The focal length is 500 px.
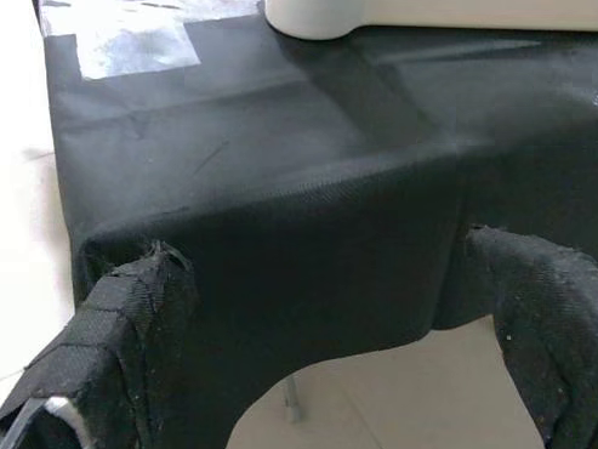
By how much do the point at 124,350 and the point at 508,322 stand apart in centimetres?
6.6

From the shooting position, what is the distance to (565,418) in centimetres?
7.2

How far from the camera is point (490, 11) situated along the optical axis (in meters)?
0.27

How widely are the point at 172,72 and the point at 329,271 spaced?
0.12m

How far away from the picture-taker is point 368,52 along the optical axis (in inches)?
10.22

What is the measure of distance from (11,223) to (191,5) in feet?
2.70

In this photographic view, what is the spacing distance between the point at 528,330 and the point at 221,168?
140 mm

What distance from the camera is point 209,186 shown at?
0.626ft

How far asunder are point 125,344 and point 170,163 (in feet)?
0.44

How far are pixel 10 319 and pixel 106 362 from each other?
2.941ft

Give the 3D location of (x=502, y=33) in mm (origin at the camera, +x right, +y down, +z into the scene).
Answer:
(122, -114, 286)

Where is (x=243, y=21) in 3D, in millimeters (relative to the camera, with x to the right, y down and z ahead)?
(-32, -116, 275)

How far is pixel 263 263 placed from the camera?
0.20 meters

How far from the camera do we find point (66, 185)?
19.3 cm

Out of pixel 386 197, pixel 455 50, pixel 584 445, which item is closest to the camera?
pixel 584 445

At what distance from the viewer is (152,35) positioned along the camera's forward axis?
259mm

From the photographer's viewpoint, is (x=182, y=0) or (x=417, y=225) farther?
(x=182, y=0)

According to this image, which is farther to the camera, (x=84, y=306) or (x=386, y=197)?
(x=386, y=197)

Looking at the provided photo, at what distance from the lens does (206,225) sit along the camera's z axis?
185 mm

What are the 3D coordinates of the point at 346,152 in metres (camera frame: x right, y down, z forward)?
(0.020, -0.031, 0.207)

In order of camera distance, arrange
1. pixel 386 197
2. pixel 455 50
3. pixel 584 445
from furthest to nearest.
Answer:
pixel 455 50, pixel 386 197, pixel 584 445

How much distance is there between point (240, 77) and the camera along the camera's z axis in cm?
23.8

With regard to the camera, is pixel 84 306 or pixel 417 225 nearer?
pixel 84 306
